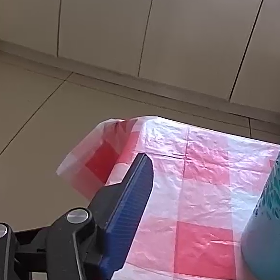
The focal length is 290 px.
**Estimate depth: the worktop located at (192, 255).
[a] 35.0 cm
[b] 24.8 cm
[c] 49.4 cm
[d] 69.7 cm**
[b]

**Determine whether the spot at pixel (60, 32) is positioned at a distance of less than 300 cm from the camera.
[a] Yes
[b] No**
[a]

**does the spot at pixel (180, 38) exceed 200 cm in distance from the camera
[a] Yes
[b] No**
[b]

**The spot at pixel (253, 33) and the spot at pixel (264, 164): which one is nearer to the camera?
[a] the spot at pixel (264, 164)
[b] the spot at pixel (253, 33)**
[a]

**does the spot at pixel (13, 262) exceed 10 cm in distance from the camera
[a] No
[b] Yes**
[a]

**How far is it from the worktop located at (192, 255) over to the spot at pixel (60, 32)?
[a] 54.2 cm
[b] 221.6 cm
[c] 109.6 cm**
[c]

